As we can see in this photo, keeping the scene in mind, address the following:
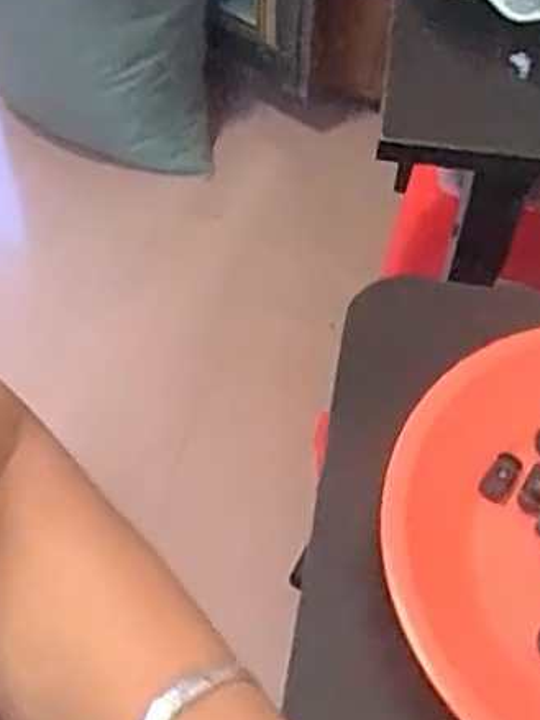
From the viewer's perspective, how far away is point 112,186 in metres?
1.741

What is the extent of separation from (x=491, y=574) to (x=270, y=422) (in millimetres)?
1472

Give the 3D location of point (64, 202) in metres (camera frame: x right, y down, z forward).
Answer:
(-0.373, -0.287, 1.780)

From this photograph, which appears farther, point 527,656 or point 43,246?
point 43,246

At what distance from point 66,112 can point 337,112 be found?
0.457 m

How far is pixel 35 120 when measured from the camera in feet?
5.267

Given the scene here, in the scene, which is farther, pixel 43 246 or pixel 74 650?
pixel 43 246

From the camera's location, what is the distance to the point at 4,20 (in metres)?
1.480

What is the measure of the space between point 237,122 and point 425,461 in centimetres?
137.1

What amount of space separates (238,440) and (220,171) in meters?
0.503

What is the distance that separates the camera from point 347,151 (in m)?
1.679

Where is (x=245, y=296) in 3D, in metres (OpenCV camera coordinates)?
(-0.045, -0.118, 1.797)

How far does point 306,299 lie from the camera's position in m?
1.761

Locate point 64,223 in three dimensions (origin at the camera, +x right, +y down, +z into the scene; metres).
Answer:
(-0.381, -0.254, 1.821)

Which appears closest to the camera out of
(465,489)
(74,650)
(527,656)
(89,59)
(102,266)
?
(74,650)

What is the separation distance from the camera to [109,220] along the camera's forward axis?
1787 millimetres

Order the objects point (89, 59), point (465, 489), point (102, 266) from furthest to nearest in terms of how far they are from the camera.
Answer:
point (102, 266), point (89, 59), point (465, 489)

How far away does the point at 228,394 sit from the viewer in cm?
183.8

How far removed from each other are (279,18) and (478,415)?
4.409 feet

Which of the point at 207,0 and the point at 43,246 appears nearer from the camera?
the point at 207,0

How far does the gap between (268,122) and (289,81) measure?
0.081 m

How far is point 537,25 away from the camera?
1.894 feet

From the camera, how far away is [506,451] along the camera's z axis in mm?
404
